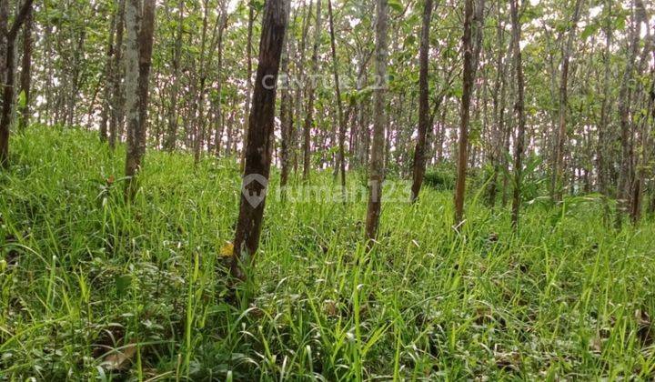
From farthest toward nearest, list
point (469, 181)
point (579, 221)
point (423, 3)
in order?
point (469, 181), point (579, 221), point (423, 3)

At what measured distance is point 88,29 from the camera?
647 cm

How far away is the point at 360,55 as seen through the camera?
7746 mm

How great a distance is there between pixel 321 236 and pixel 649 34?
4.90 metres

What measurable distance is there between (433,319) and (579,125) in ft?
46.8

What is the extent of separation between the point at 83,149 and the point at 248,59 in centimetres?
248

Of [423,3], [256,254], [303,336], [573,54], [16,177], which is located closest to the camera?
[303,336]

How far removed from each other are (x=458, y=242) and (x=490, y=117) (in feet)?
44.1

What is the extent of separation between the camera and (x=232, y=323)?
2.18m

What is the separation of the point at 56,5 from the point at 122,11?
3.08 meters

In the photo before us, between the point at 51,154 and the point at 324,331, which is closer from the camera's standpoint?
the point at 324,331

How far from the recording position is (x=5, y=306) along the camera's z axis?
2084mm

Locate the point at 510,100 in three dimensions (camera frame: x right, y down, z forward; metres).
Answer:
(3.84, -1.90, 8.95)

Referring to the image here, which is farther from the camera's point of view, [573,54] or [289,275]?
[573,54]

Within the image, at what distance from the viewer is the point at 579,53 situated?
11344mm

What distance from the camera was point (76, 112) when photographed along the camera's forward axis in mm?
15266

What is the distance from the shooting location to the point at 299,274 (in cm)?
264

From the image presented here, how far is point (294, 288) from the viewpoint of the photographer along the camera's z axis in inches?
98.0

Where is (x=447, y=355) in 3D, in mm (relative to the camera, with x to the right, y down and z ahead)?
(612, 840, 2184)

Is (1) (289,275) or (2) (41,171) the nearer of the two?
(1) (289,275)

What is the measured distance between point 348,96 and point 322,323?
237 centimetres

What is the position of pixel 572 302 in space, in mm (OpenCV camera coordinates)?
(1650, 750, 2871)

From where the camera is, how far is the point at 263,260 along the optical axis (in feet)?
9.12
